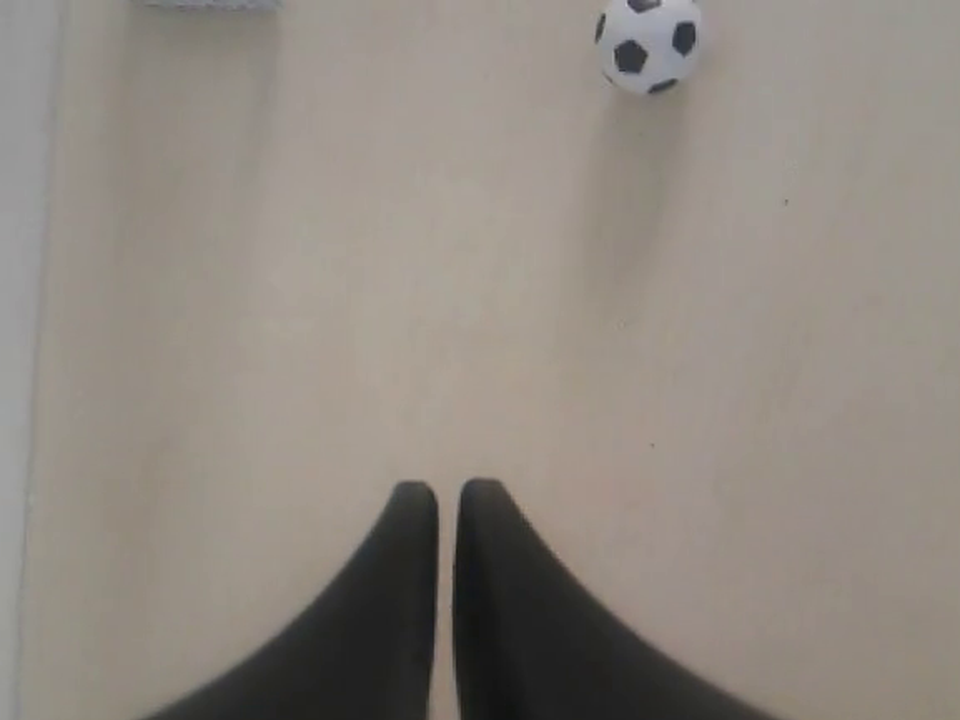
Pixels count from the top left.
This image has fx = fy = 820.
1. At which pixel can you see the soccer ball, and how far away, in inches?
x=648, y=44, 10 inches
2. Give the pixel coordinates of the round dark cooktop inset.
not found
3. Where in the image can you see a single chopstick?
no single chopstick in this image
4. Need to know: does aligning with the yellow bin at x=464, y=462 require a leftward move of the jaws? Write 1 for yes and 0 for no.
yellow bin not found
